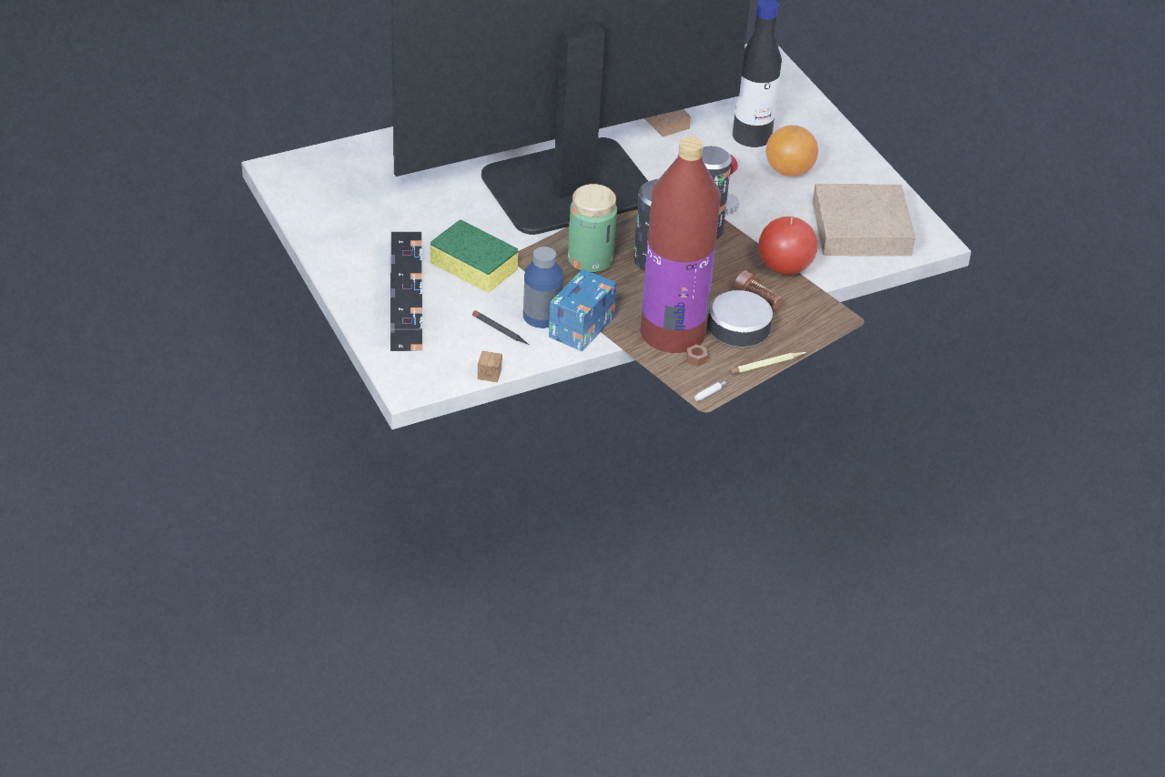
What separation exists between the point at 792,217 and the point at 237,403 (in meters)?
1.227

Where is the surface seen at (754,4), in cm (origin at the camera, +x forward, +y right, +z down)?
(486.7, 37.9, -84.6)

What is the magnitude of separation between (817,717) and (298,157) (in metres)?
1.152

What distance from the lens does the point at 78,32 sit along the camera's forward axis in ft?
15.302

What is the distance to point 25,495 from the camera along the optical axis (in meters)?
3.653

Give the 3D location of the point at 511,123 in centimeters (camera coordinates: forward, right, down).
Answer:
(307.3, -9.8, -36.8)

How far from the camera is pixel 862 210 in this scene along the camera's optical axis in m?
3.137

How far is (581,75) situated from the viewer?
9.960 feet

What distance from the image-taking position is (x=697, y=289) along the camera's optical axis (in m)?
2.879

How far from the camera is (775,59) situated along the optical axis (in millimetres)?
3207

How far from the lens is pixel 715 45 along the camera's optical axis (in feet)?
10.313

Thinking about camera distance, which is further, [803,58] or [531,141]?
[803,58]

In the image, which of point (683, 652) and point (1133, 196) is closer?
point (683, 652)

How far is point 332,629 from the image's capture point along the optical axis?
11.379 feet

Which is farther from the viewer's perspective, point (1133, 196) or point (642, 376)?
point (1133, 196)

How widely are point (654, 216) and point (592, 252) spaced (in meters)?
0.226

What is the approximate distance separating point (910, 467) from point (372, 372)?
4.095 feet

